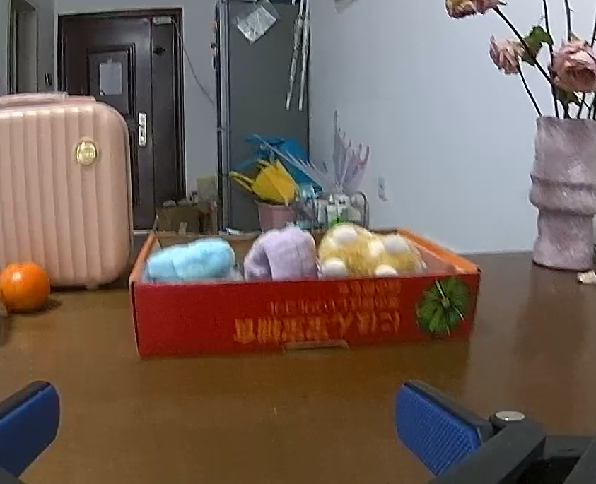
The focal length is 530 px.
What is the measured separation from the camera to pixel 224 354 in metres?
0.465

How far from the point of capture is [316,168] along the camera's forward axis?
3.106 meters

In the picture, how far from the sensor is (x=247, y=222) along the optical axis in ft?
10.809

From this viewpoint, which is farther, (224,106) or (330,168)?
(224,106)

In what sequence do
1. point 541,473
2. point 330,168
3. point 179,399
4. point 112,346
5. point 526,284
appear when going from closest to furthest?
point 541,473, point 179,399, point 112,346, point 526,284, point 330,168

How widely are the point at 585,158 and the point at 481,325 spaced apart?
383mm

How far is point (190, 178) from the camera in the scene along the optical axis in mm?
4929

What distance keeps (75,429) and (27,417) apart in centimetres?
25.0

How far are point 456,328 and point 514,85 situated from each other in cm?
97.5

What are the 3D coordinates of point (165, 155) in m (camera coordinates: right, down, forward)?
(-1.237, -0.825, 4.827)

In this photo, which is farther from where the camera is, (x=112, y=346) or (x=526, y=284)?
(x=526, y=284)

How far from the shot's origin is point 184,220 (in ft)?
14.564

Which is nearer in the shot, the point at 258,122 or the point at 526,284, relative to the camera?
the point at 526,284

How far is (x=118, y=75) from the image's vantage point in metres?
4.575

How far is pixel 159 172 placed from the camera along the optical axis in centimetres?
484.4

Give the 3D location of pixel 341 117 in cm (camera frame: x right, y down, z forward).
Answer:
(23.3, -63.7, 267.1)

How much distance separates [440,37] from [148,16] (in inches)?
147.10

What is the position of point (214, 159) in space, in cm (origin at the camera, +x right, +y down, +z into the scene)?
(-78.2, -78.8, 494.4)

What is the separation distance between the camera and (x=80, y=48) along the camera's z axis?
4.429 metres

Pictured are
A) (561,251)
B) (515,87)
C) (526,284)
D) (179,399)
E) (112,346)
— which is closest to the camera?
(179,399)

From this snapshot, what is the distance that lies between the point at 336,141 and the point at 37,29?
109.40 inches

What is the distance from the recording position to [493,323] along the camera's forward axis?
55.8cm

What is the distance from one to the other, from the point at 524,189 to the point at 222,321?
3.399ft
